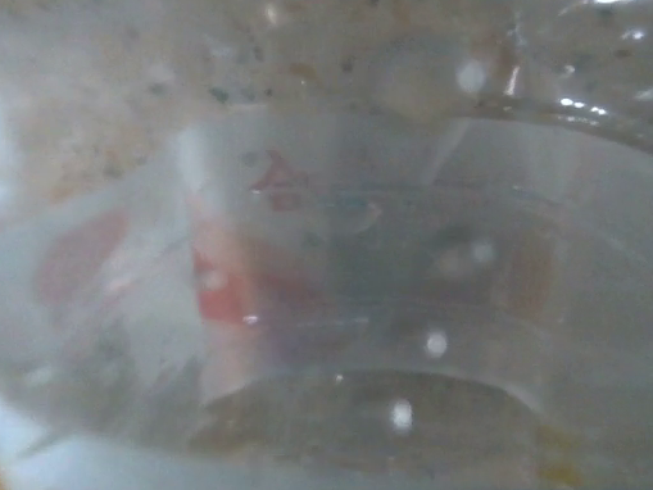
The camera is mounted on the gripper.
how far away is the surface at [220, 122] from the camera in this shot
1: 34.5cm 2: 15.9cm 3: 7.4cm 4: 3.4cm
Answer: 3
From this vantage point, how far off is the surface at [367, 327]?
1: 4.6cm 2: 9.2cm
Answer: 2
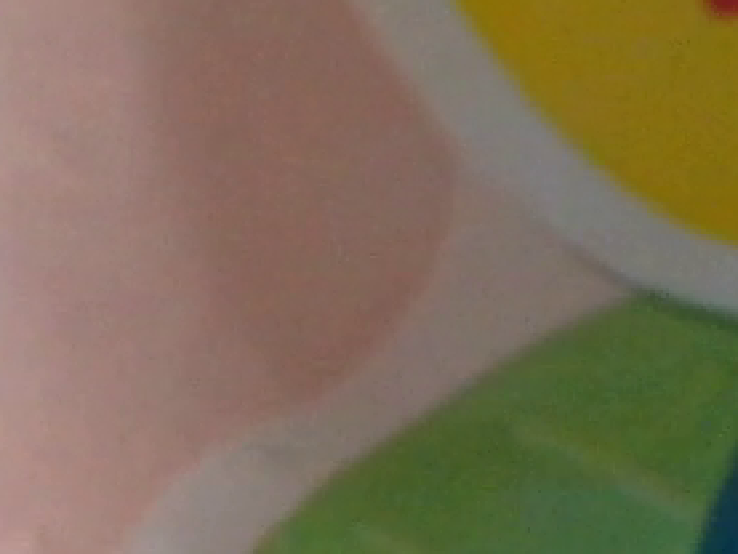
how far away is the surface at [150, 392] from the camera in this shot
1: 9.7cm 2: 5.0cm
Answer: 2
From this vantage point, how far off is the surface at [595, 59]?
1: 5.5cm 2: 11.6cm
Answer: 1
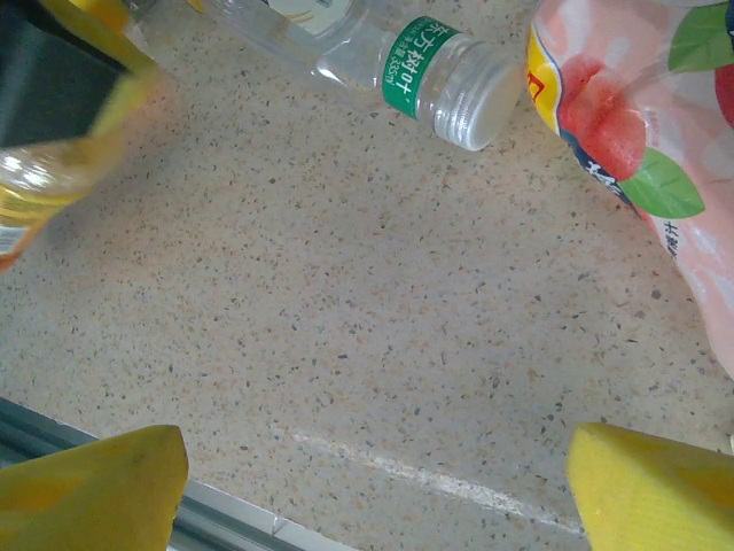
how far away is the surface at [353, 254] from the camera in this shot
1: 99.9cm 2: 203.7cm 3: 49.0cm 4: 24.0cm
Answer: 4
From this vantage point, how far off is the surface at [110, 69]?
1: 9.7cm 2: 15.6cm
Answer: 2
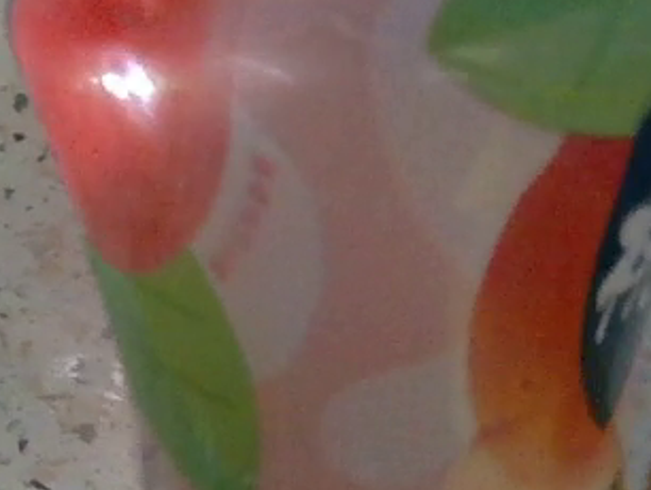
how far away is the surface at [81, 99] from the camera in this shot
1: 5.8cm 2: 4.1cm
Answer: 1
From this vantage point, how far off is the surface at [115, 205]?
1: 10.0cm 2: 6.1cm
Answer: 2
